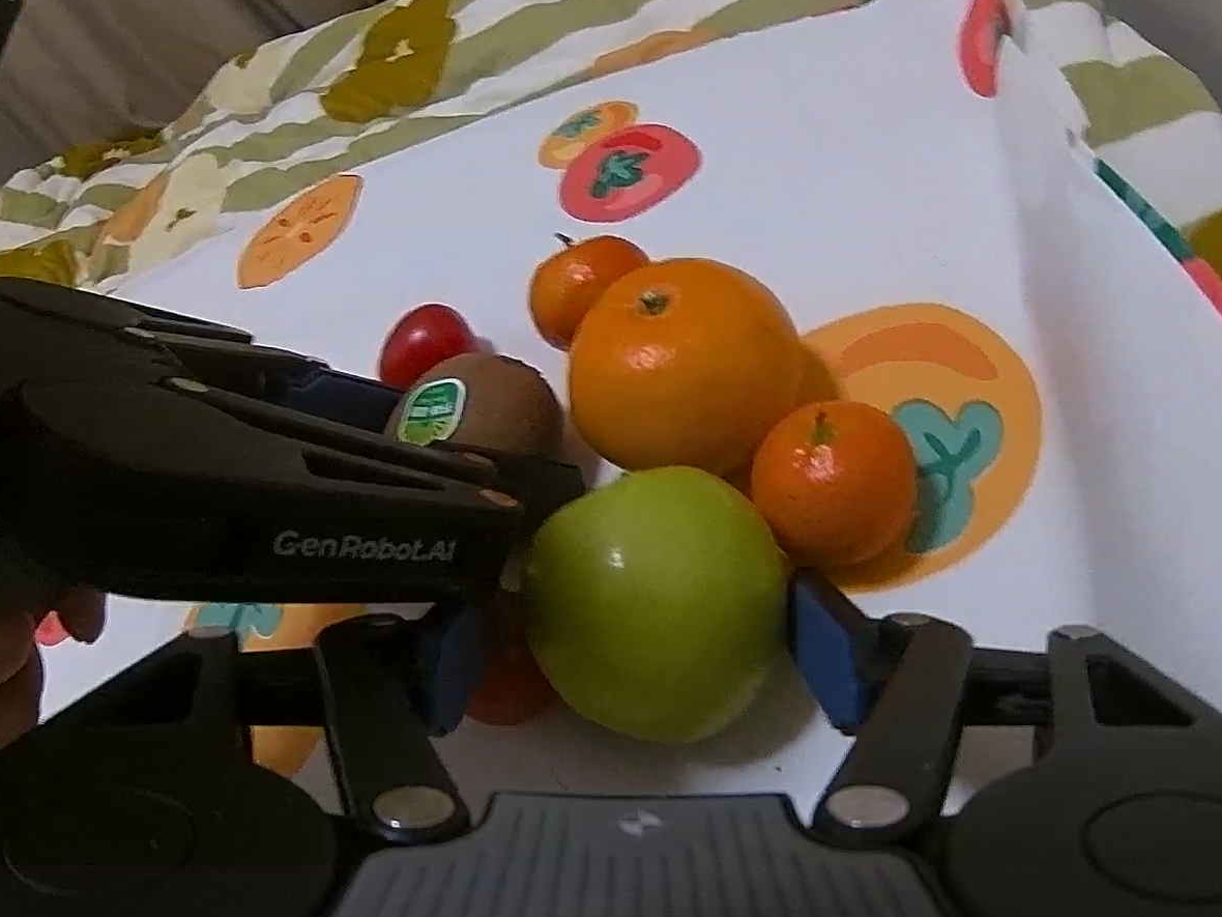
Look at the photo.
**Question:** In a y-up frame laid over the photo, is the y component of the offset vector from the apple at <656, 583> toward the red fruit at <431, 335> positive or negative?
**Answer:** positive

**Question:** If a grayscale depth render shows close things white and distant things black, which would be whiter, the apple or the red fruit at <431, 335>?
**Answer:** the apple

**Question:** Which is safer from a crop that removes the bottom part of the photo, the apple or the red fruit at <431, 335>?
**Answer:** the red fruit

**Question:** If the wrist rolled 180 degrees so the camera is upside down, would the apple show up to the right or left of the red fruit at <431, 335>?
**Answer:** left

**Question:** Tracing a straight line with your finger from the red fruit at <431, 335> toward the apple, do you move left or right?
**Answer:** right

